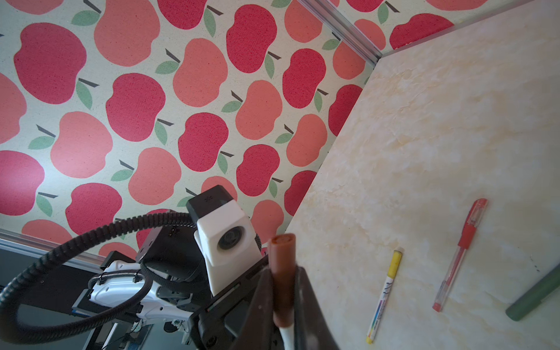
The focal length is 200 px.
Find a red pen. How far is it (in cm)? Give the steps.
Position in the image: (479, 207)
Opposite edges: (434, 309), (482, 198)
Span in the image = √((482 - 434)² + (309 - 198)²) = 121 px
Physical span ≈ 15.3 cm
Depth = focal length × physical span / span in the image = 200 × 15.3 / 121 = 25.3 cm
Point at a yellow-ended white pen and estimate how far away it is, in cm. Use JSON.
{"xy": [397, 254], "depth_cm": 32.5}
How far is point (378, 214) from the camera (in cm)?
39.7
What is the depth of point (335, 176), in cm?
58.8
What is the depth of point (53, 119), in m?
0.530
